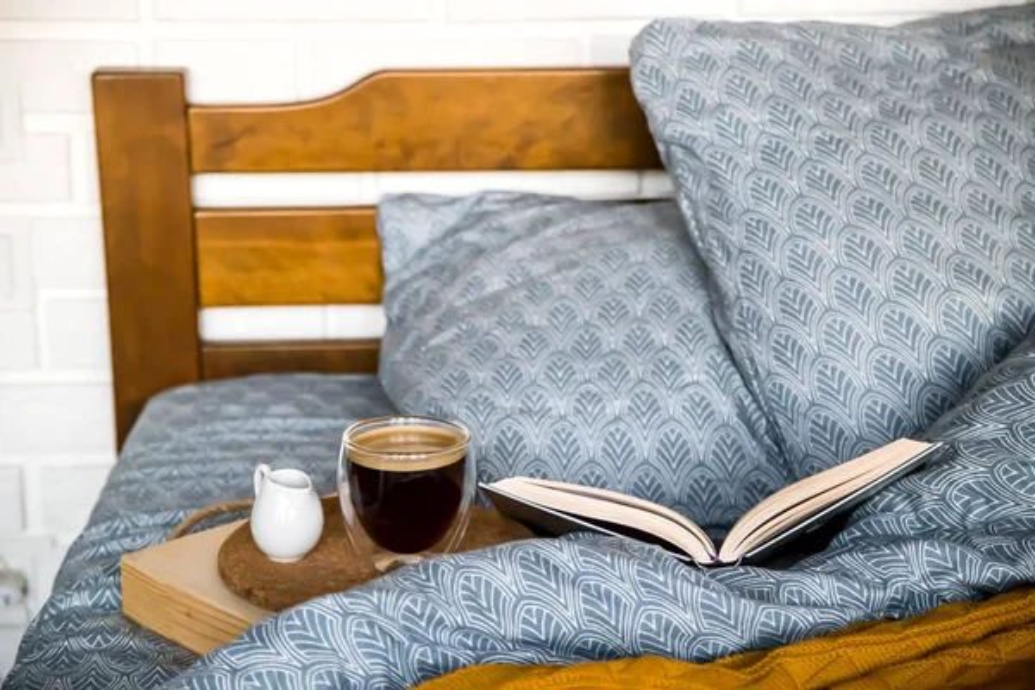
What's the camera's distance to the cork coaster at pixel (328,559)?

4.4 feet

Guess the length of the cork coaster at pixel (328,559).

0.7 feet

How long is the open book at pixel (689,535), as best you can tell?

1.0 feet

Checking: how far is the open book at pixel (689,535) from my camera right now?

4.3 feet

